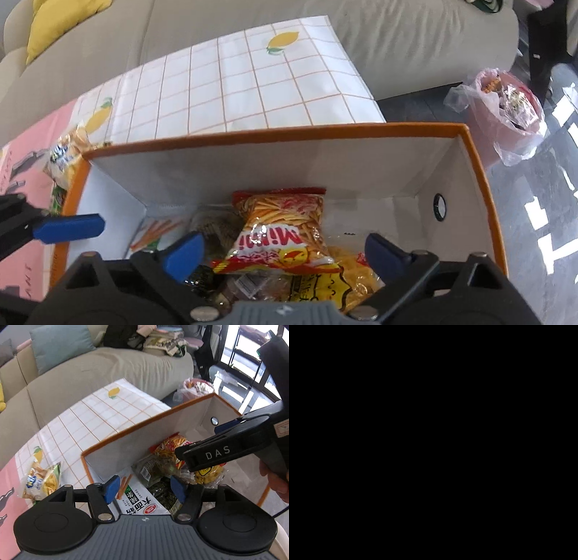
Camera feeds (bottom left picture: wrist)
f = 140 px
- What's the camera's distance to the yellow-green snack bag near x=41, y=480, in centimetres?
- 20.4 centimetres
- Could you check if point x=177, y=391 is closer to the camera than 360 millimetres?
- no
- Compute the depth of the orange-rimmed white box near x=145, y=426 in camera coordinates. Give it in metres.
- 0.202 metres
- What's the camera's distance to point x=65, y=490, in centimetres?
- 8.2 centimetres
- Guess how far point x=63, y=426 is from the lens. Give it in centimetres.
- 34.4 centimetres
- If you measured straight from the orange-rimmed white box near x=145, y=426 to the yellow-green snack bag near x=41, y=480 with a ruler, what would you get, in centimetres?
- 22.8 centimetres
